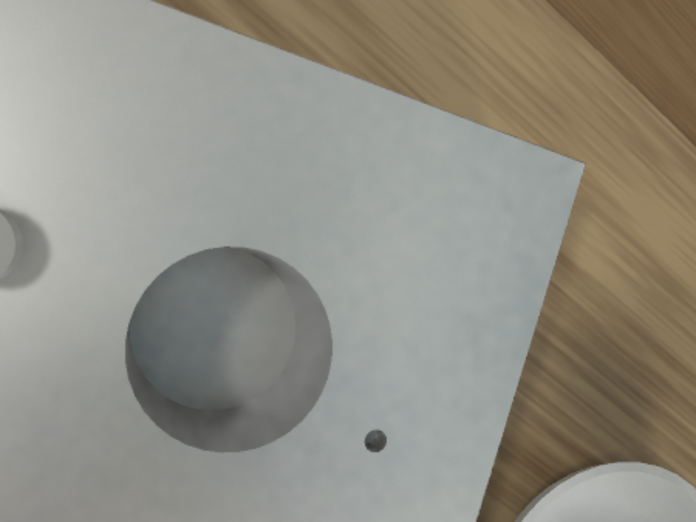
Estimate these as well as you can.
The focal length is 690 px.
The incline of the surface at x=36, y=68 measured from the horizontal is 0 deg.
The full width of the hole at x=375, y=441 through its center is 0.6 centimeters.
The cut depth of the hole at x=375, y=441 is 0.8 centimeters.
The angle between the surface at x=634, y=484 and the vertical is 39 deg.
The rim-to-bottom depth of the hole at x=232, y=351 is 4.2 centimeters.
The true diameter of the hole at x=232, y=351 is 4.8 centimeters.
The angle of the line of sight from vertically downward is 16 deg.
